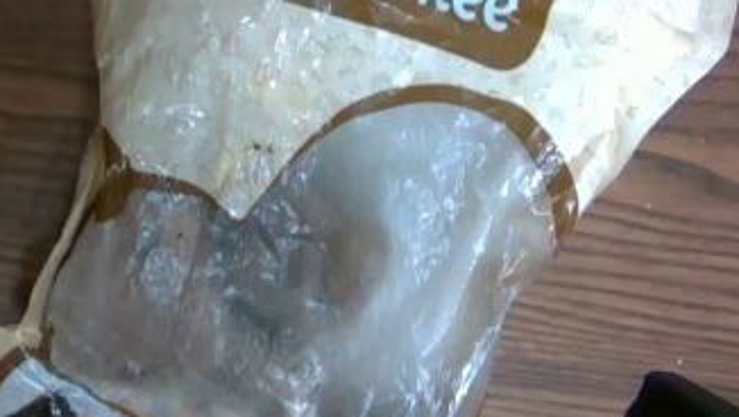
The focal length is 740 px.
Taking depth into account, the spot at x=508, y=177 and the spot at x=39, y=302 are 12 cm apart.
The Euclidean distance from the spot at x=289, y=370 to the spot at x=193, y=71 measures 8 cm.
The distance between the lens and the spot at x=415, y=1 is 16 cm.
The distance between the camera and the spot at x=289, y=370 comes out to 18 cm.
